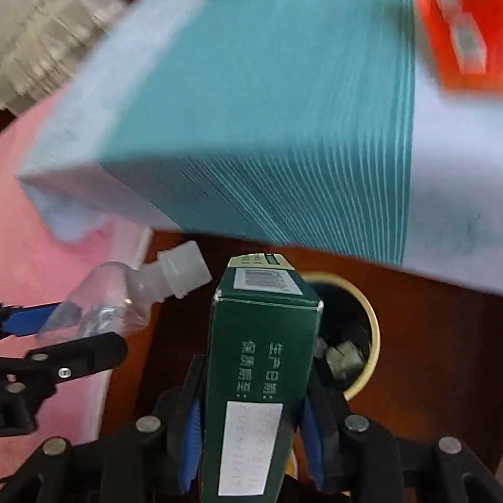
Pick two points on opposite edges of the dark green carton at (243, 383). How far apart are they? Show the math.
Physical span ~ 3.1 cm
Opposite edges: (205, 378), (306, 392)
Span in the image = sqrt((306 - 205)**2 + (392 - 378)**2) = 102 px
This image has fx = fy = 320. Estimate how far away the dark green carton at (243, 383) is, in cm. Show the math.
Depth = focal length * physical span / span in the image = 320 * 3.1 / 102 = 9.7 cm
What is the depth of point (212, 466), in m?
0.10
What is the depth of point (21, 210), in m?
0.60
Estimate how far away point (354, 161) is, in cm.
12.9
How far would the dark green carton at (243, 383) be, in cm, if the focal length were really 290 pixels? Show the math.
Depth = focal length * physical span / span in the image = 290 * 3.1 / 102 = 8.8 cm
